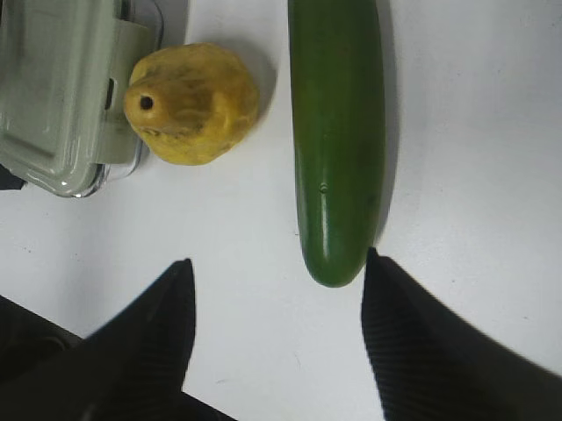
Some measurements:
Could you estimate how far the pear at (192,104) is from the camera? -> 21.0 centimetres.
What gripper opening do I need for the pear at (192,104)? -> 7.1 centimetres.
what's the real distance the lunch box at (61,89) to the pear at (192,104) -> 9.9 centimetres.
